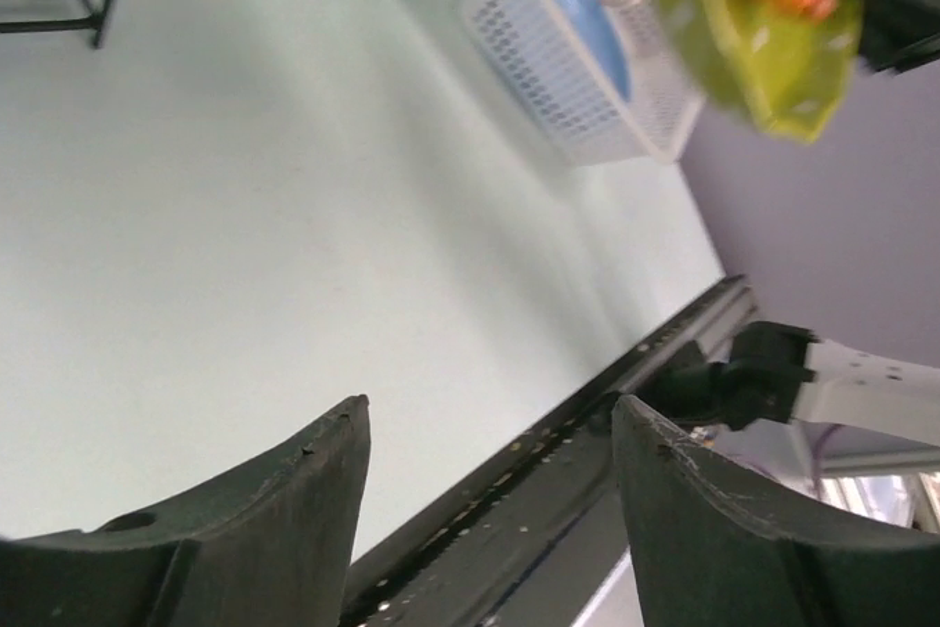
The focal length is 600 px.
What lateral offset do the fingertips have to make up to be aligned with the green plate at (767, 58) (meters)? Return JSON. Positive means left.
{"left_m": -0.087}

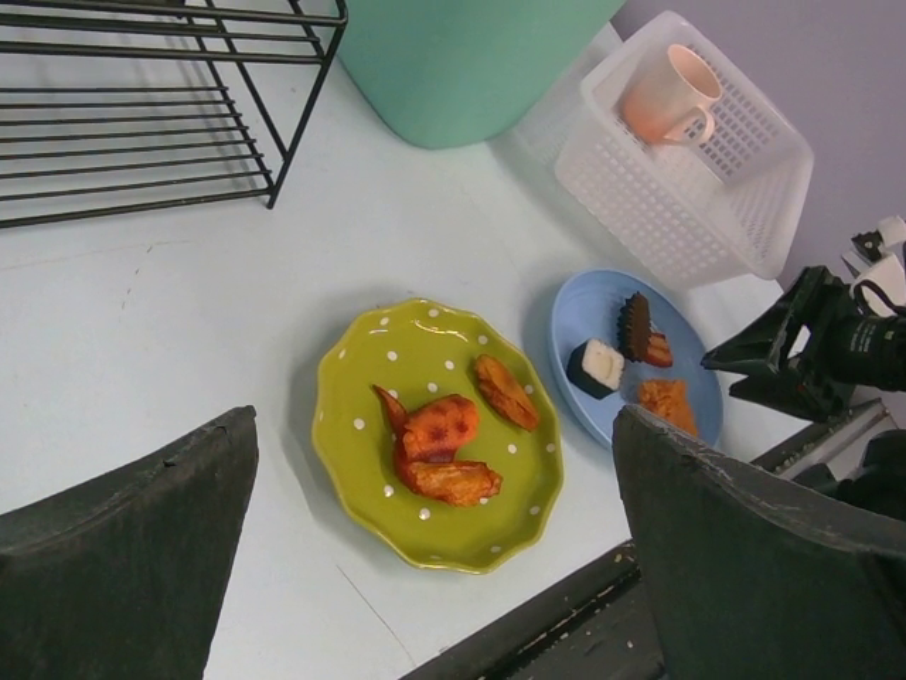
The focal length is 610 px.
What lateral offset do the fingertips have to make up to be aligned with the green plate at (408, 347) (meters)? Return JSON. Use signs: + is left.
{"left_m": 0.022}

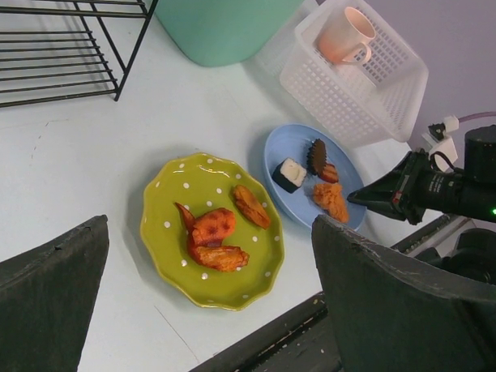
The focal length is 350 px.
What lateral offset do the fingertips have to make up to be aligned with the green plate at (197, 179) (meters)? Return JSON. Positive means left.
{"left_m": 0.019}

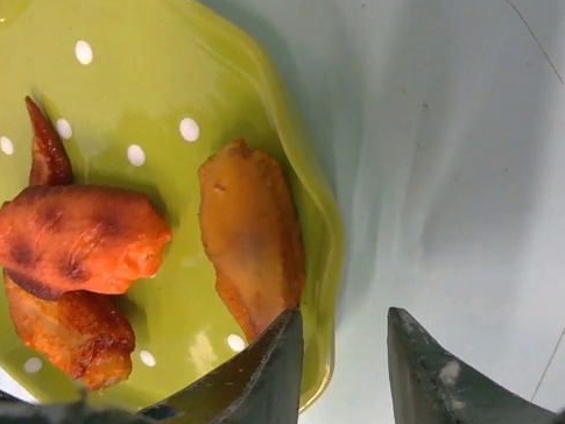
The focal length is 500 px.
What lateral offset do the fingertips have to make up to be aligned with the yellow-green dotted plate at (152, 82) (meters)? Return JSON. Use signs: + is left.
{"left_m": 0.062}

